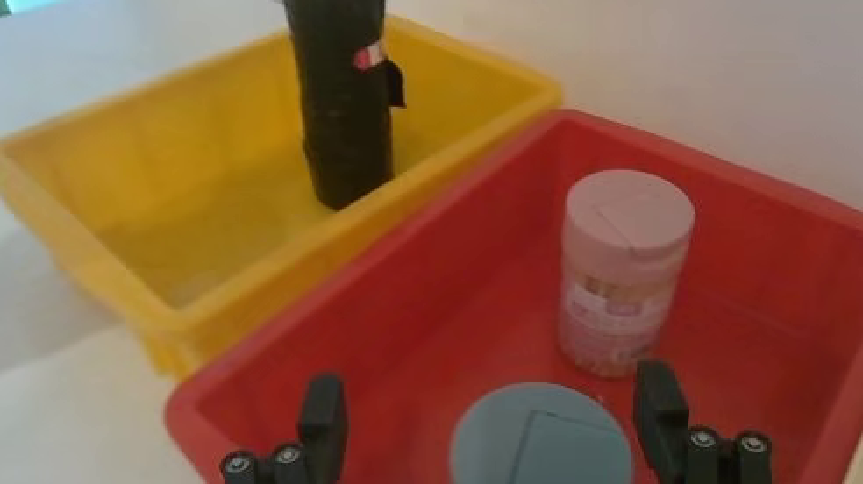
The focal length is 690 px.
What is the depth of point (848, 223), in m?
0.28
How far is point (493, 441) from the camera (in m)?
0.19
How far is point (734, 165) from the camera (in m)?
0.32
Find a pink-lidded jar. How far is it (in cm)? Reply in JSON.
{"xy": [620, 269], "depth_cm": 26.1}
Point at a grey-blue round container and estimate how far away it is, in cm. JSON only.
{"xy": [544, 455], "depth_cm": 18.6}
